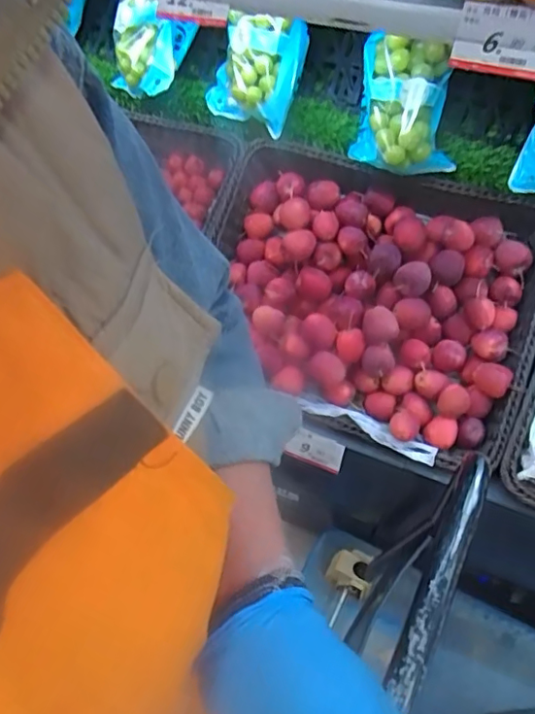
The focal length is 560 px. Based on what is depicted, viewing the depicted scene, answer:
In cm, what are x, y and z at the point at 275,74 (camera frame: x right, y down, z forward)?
(1.2, -43.7, 86.4)

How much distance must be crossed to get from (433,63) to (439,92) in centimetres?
4.3

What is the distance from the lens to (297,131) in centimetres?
91.1

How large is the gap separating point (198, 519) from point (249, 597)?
0.207ft

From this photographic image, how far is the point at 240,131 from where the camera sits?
0.93 m

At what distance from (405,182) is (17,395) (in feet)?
2.64

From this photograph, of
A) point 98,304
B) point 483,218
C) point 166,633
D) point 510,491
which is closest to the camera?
point 98,304

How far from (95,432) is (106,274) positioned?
2.14 inches

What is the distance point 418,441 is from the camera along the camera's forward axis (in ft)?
2.59

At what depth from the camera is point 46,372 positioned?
6.80 inches

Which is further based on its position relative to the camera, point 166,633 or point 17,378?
point 166,633

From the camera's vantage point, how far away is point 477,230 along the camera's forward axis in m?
0.84

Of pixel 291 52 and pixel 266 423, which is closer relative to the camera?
pixel 266 423

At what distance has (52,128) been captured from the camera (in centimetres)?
18.3

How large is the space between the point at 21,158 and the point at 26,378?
0.07 metres

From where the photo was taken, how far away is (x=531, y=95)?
811mm

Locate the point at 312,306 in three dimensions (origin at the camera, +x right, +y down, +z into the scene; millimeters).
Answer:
(69, -78, 869)

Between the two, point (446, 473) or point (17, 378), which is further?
point (446, 473)

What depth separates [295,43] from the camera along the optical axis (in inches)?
33.50

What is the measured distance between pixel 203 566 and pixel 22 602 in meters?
0.08

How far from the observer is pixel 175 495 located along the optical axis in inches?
8.38

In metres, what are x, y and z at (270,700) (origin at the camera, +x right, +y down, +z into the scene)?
(0.001, 0.147, 0.243)

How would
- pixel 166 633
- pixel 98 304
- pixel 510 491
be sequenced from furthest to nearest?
pixel 510 491 → pixel 166 633 → pixel 98 304
